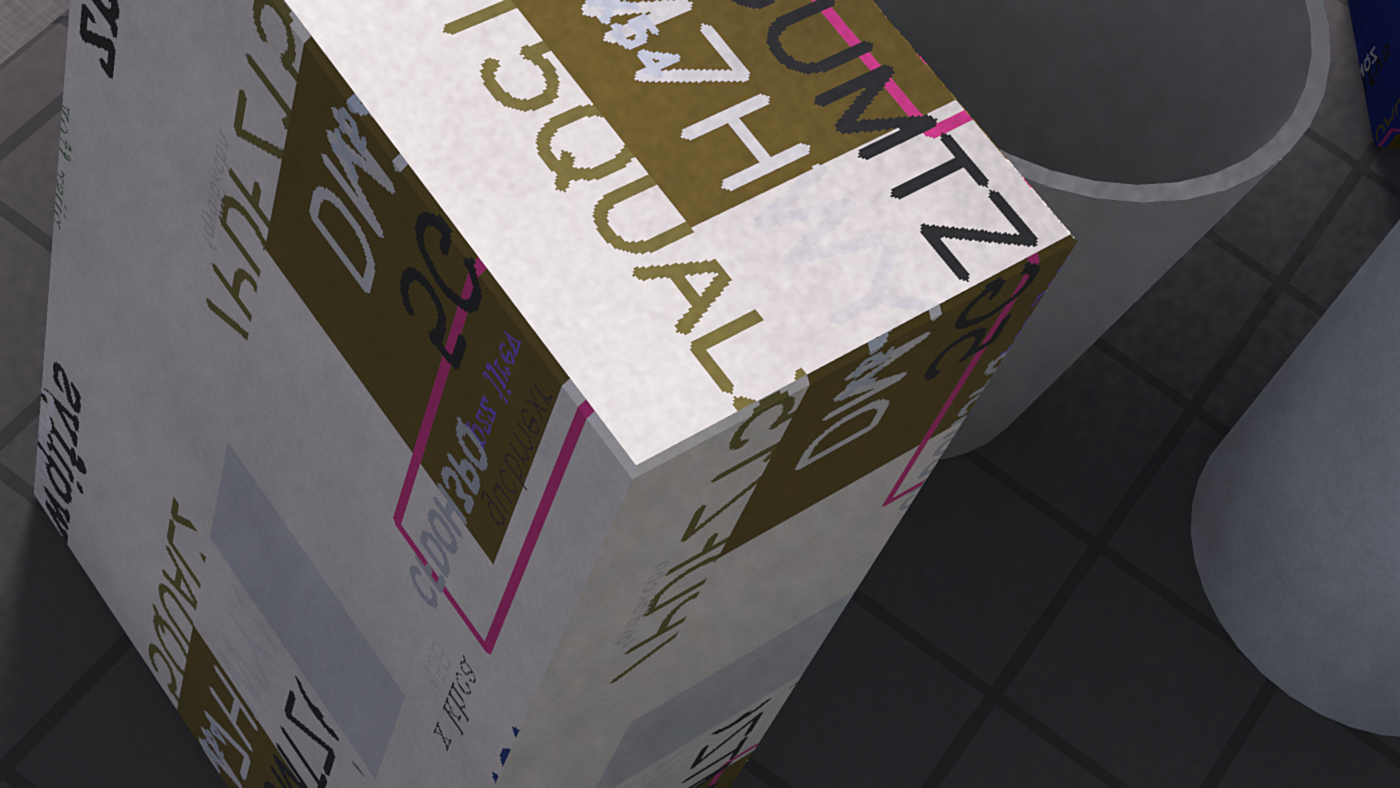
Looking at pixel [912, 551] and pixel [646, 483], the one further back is pixel [912, 551].
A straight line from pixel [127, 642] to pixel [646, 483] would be 17.2 cm long.
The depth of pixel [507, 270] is 25.6 cm.
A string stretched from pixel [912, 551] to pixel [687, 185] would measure 18.6 cm.
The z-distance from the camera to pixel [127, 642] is 40.0 cm.
